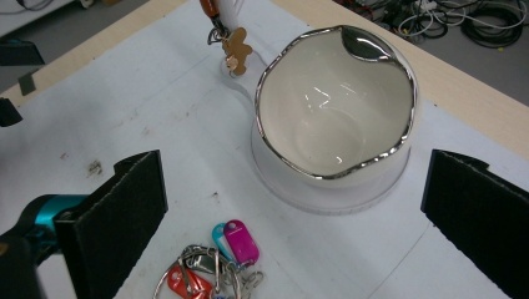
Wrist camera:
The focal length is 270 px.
From this photo, how wide is the pink tag at (x=245, y=249) in millimetres? Roughly is fine. Tell me briefly.
=> Best guess: 21 millimetres.
I'm about to grab the bowl at (x=337, y=95). How wide is it in millimetres? Roughly is fine. Tell me briefly.
=> Approximately 121 millimetres.
Could you tell me how long the pink tag at (x=245, y=249) is in the real world in millimetres? Roughly is fine. Tell me briefly.
=> Best guess, 45 millimetres.
